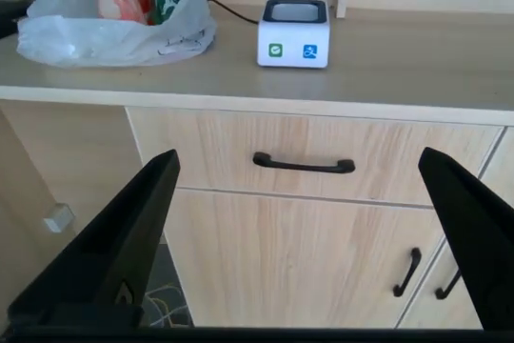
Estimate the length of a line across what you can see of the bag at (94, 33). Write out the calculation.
Real size ≈ 25.2 cm
Edge pixels: (18, 33), (215, 33)
Size in pixels = 215 - 18 = 197 px
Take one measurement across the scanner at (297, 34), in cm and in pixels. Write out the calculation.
Real size ≈ 9.2 cm
Edge pixels: (257, 34), (329, 34)
Size in pixels = 329 - 257 = 72 px
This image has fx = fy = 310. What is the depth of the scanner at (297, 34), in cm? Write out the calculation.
Depth = focal length · real size / size in pixels = 310 · 9.2 / 72 = 39.6 cm
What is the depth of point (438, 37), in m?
0.56
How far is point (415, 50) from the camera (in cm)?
50.3
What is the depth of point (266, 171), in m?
0.42
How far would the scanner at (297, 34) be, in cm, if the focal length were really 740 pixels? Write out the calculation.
Depth = focal length · real size / size in pixels = 740 · 9.2 / 72 = 94.6 cm
